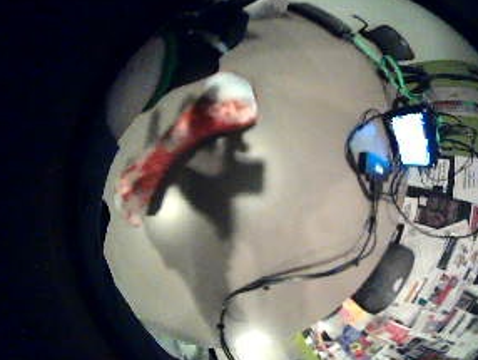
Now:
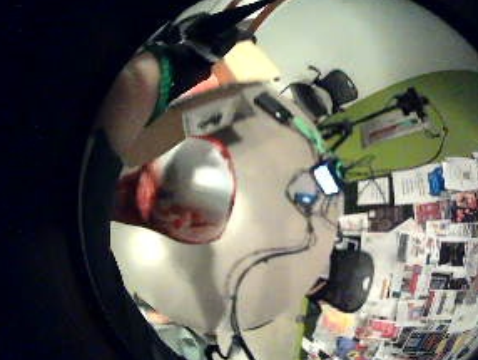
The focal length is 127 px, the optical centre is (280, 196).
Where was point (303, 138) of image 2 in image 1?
[369, 65]
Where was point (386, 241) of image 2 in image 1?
[433, 240]
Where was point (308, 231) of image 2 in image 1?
[367, 227]
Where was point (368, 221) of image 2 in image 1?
[417, 209]
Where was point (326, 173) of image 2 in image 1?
[417, 129]
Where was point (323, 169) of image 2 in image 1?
[412, 122]
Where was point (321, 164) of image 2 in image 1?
[410, 112]
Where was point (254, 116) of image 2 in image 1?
[283, 21]
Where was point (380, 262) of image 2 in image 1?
[419, 262]
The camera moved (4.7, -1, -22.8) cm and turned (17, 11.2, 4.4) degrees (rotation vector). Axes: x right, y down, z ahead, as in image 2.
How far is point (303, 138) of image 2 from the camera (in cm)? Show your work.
Same point in image 1: (369, 65)
Lens distortion: too large to triangulate
Depth by eye ≈ 51.5 cm
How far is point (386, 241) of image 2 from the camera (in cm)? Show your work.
Same point in image 1: (433, 240)
Lens distortion: too large to triangulate
Depth by eye ≈ 66.1 cm
